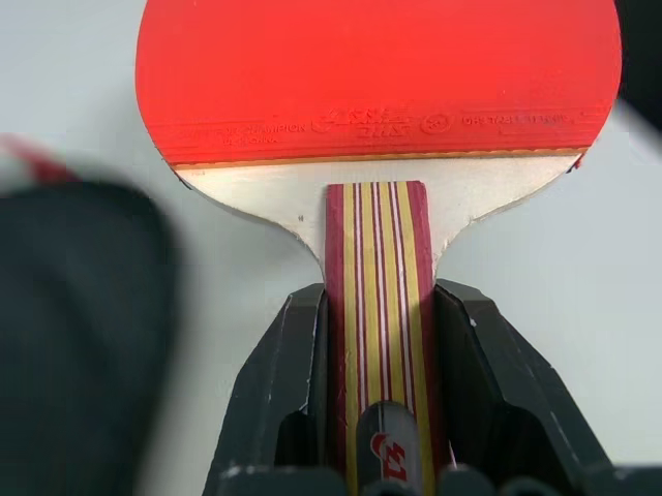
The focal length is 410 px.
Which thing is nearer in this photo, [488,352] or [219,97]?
[488,352]

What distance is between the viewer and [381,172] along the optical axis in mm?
111

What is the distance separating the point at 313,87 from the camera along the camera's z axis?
0.117m

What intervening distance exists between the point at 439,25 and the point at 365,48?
23mm

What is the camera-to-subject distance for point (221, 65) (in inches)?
4.71

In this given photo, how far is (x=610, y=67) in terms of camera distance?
0.115 m

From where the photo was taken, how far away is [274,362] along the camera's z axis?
0.066 metres

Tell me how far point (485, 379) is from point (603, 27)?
11.4 cm

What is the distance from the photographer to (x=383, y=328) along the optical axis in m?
0.085

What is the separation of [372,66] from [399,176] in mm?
34

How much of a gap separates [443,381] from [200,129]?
0.302ft

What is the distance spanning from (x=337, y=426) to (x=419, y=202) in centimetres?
5.6

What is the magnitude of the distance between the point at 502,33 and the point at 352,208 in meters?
0.070

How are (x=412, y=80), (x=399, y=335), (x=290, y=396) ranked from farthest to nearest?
(x=412, y=80)
(x=399, y=335)
(x=290, y=396)

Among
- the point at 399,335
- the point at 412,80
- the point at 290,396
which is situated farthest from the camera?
the point at 412,80

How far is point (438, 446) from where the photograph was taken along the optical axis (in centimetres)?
7.6

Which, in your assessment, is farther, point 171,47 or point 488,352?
point 171,47

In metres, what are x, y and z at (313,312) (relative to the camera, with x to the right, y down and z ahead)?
(-0.002, 0.012, 0.075)

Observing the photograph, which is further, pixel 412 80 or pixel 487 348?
pixel 412 80

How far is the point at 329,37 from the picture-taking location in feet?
0.391

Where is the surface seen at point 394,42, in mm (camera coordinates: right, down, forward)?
(20, -60, 118)

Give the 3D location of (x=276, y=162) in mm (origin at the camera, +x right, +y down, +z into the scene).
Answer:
(-14, -24, 114)

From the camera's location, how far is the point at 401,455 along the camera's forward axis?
74 mm
